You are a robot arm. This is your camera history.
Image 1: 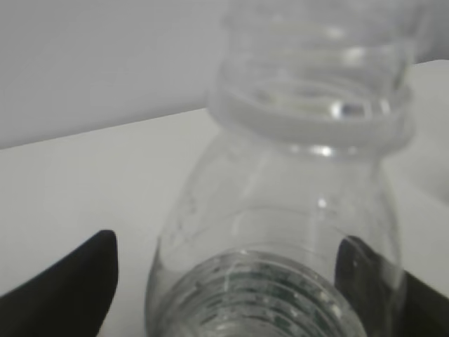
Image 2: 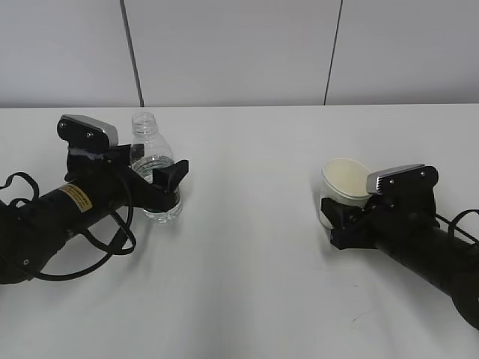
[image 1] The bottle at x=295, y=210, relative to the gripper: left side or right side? right
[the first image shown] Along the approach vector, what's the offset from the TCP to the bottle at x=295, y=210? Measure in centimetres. 13.2
